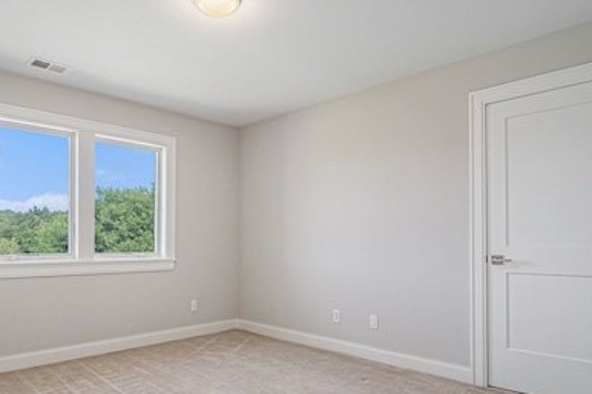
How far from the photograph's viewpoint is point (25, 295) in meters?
3.52

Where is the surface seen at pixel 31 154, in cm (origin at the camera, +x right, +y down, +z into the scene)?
(-238, -38, 379)

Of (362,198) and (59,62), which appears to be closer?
(59,62)

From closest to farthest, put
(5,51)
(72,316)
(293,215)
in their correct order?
(5,51) < (72,316) < (293,215)

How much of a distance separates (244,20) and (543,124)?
2162 mm

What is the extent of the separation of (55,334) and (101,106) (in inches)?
86.1

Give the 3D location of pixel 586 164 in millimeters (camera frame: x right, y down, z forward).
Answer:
(1850, -190, 3060)

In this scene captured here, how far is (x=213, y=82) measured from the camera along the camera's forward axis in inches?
156

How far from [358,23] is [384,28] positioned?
0.65 ft

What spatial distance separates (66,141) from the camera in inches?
159

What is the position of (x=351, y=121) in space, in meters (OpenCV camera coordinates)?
(0.51, -0.70, 4.37)

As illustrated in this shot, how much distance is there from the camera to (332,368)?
12.1 feet

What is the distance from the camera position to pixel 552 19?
3.09 m

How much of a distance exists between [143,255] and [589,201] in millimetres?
3842

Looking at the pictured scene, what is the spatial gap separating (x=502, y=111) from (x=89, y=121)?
11.6 feet

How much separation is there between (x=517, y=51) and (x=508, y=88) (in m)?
0.26

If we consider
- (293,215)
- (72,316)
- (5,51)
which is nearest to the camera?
(5,51)

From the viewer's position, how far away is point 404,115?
157 inches

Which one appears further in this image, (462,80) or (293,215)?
(293,215)

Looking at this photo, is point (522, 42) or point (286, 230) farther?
point (286, 230)

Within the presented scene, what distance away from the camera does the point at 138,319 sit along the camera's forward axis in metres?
4.29

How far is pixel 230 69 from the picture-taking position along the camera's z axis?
3.71 meters

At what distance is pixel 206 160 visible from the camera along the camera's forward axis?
512cm
